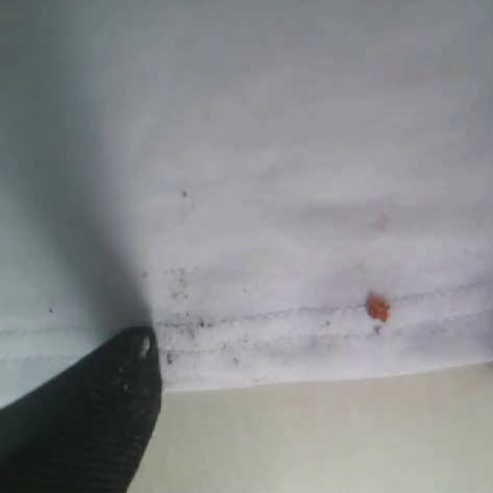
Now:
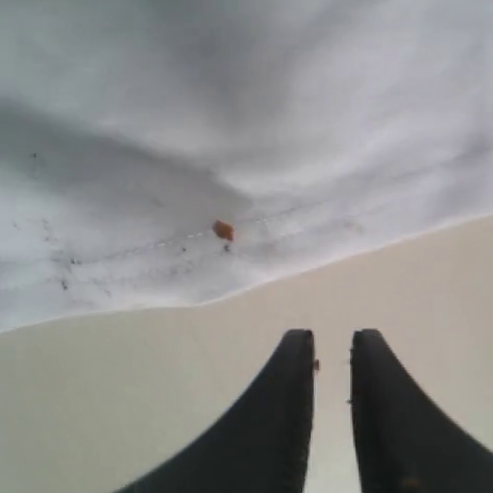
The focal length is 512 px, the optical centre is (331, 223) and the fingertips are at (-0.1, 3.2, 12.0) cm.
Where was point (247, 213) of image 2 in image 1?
[409, 287]
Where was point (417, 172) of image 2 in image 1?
out of view
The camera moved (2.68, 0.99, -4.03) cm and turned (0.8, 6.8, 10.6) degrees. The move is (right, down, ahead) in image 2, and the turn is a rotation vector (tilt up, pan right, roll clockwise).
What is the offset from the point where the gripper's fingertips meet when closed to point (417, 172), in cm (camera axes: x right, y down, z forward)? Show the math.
Match in image 1: out of view, so can't triangulate
Depth ≈ 16.9 cm
Right of the camera = (x - centre x) · depth / focal length = (417 - 331) · 16.9 / 512 = 2.8 cm
Down from the camera = (y - centre y) · depth / focal length = (172 - 223) · 16.9 / 512 = -1.7 cm
From the fingertips = (right, down, depth) - fingertips = (2.8, -1.7, 16.9) - (-0.1, 3.2, 12.0) = (2.9, -4.9, 4.9) cm
Between the fingers? no
